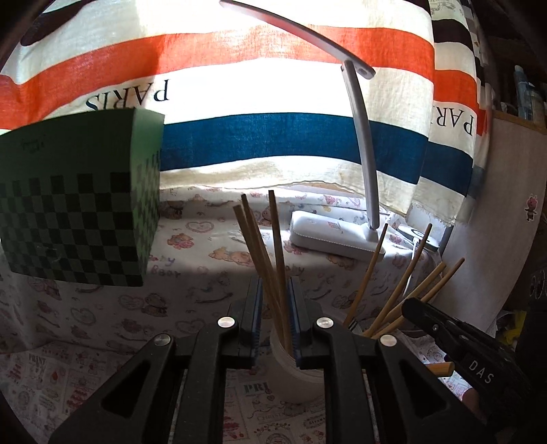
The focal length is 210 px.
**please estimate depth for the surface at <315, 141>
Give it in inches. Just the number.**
11

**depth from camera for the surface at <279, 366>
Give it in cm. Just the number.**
18

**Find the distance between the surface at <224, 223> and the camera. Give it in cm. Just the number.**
27

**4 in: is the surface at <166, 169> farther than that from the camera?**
yes

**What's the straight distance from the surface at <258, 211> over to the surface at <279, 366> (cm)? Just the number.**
20

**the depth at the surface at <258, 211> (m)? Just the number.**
0.30

